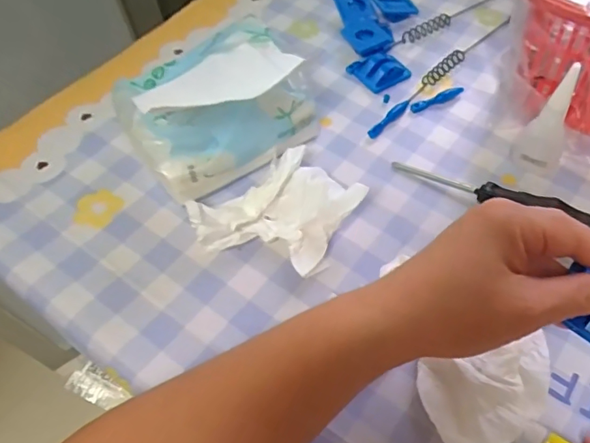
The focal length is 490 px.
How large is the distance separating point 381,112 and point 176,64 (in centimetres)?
17.4

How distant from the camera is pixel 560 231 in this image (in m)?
0.220

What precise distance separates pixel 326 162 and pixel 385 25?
0.192 metres

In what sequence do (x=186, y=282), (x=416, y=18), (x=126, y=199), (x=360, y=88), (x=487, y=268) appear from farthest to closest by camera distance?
(x=416, y=18)
(x=360, y=88)
(x=126, y=199)
(x=186, y=282)
(x=487, y=268)

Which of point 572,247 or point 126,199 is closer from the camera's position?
point 572,247

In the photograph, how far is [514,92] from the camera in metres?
0.414

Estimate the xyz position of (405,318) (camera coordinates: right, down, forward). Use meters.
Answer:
(0.052, 0.045, 0.222)

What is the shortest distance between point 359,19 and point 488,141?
18.8 cm

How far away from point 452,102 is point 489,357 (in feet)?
0.794

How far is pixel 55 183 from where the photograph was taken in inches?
16.83

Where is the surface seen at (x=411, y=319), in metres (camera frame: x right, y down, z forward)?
(0.055, 0.046, 0.222)

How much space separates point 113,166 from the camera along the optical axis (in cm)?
42.7

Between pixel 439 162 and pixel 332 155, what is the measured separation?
0.089m

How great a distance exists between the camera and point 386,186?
39.1cm

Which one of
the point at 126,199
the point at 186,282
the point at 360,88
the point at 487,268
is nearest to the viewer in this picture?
the point at 487,268

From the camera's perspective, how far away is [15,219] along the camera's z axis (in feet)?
1.322

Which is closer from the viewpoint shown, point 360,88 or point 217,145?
point 217,145

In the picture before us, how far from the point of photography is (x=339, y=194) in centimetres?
35.3

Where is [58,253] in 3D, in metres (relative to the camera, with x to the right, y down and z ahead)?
(-0.169, 0.025, 0.380)

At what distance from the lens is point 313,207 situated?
36.9 centimetres

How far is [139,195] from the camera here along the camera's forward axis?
0.409 metres

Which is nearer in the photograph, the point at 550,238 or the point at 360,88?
the point at 550,238

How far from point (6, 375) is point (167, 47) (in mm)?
986
